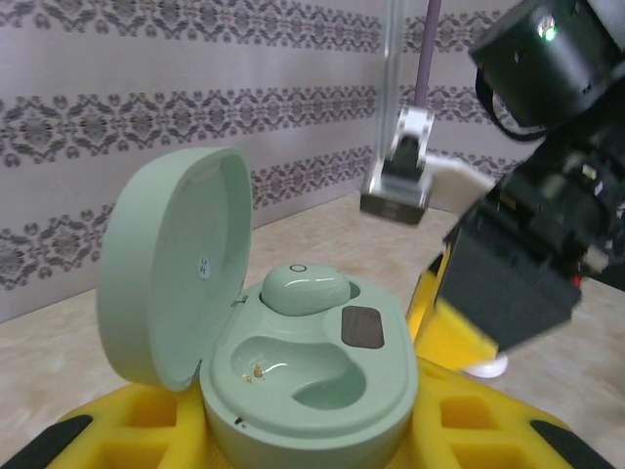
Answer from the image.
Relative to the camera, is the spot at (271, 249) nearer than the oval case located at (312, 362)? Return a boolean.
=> False
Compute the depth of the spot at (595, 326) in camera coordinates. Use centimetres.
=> Close to 43.1 centimetres.
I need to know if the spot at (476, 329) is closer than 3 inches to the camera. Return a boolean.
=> False
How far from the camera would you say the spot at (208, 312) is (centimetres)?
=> Roughly 9.2 centimetres from the viewpoint.
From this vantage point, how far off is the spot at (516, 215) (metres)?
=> The depth is 0.185 metres.
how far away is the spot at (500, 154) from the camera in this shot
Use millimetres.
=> About 779 millimetres from the camera.
